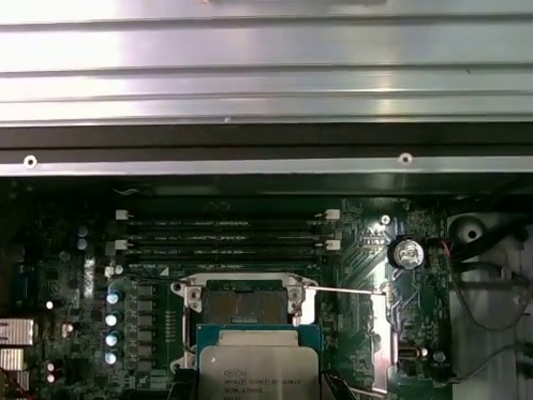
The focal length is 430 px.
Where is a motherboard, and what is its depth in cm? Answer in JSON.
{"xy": [117, 283], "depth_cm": 30.0}
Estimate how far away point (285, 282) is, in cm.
29.5
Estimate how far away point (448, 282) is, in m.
0.295
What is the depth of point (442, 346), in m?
0.290
